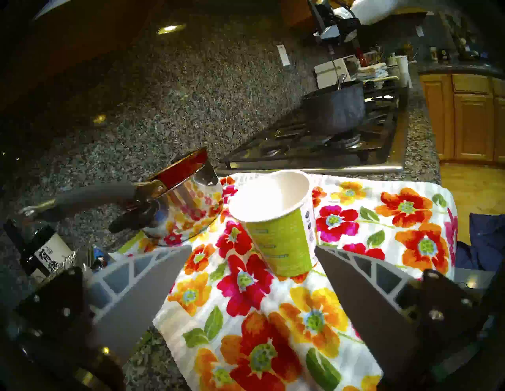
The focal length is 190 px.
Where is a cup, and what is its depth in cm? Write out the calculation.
Location: (272, 205)
Endpoints: (268, 174), (278, 275)
Span in the image = √((278 − 268)² + (275 − 174)²) = 101 px
True span ≈ 11.4 cm
Distance = focal length × true span / span in the image = 190 × 11.4 / 101 = 21.4 cm
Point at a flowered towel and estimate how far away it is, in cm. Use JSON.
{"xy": [239, 326], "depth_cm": 18.0}
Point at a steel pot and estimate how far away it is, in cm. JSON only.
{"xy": [178, 202], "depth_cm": 31.2}
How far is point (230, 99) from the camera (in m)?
0.721
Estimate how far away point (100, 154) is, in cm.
44.1
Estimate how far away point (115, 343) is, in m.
0.053
